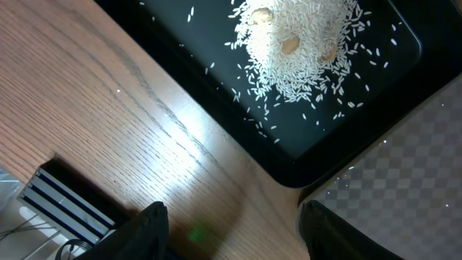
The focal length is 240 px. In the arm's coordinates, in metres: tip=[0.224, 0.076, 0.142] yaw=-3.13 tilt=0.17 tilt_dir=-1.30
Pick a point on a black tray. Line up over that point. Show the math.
Black tray: pixel (315, 149)
Spot straight below the gripper: (238, 121)
Gap right in the picture ≈ 0.079 m
Gap up in the picture ≈ -0.027 m
Picture right, in the arm's axes = (cos(yaw), sin(yaw)) = (cos(-3.13), sin(-3.13)) = (-1.000, -0.012)
Picture up, in the arm's axes = (-sin(yaw), cos(yaw)) = (0.012, -1.000)
Move = gap right * picture right + gap up * picture up = 0.079 * (-1.000, -0.012) + (-0.027) * (0.012, -1.000) = (-0.079, 0.026) m
Target = tip + move = (0.224, 0.076) + (-0.079, 0.026) = (0.145, 0.102) m
Distance to move = sqrt((-0.079)^2 + 0.026^2) = 0.083 m
Lined up before moving (within 0.02 m)? 0.083 >= 0.02, so no
